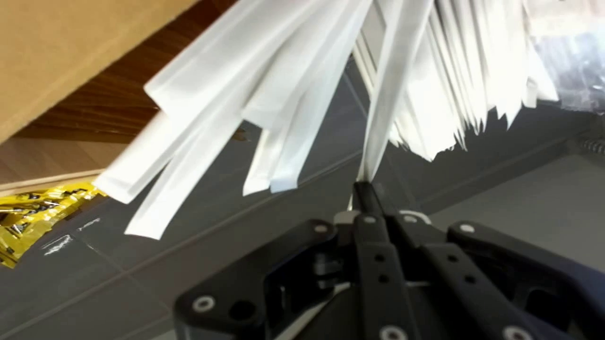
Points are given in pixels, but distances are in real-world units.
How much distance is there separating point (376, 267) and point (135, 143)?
94 millimetres

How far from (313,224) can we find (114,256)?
0.464 meters

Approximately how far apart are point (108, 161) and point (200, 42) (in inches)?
5.94

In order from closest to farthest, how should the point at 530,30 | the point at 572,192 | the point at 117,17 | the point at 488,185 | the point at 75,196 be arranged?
1. the point at 117,17
2. the point at 530,30
3. the point at 75,196
4. the point at 572,192
5. the point at 488,185

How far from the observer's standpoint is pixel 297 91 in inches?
5.28

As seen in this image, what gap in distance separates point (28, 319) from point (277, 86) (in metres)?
0.662

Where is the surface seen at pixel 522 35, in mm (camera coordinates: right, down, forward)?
(103, -64, 164)

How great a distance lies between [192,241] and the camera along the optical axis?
0.475 m

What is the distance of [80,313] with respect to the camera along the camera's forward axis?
54.7cm

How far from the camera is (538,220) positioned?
0.389 metres

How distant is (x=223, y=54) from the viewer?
0.362 ft

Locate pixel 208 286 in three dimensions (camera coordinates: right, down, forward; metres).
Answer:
(-0.025, 0.031, 0.091)

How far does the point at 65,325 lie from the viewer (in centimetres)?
56.0

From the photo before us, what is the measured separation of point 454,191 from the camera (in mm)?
443

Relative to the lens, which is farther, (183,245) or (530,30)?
(183,245)

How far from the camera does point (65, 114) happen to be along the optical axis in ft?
0.582

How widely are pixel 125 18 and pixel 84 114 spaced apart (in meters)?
0.107

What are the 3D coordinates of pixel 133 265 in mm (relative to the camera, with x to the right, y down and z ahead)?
(-245, 135, 496)

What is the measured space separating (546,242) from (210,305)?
1.325 ft

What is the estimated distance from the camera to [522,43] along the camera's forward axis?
0.549 ft

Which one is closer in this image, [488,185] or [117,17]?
[117,17]

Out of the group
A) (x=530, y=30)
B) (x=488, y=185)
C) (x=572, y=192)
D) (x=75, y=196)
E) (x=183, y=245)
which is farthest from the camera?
(x=183, y=245)

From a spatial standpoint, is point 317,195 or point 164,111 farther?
point 317,195
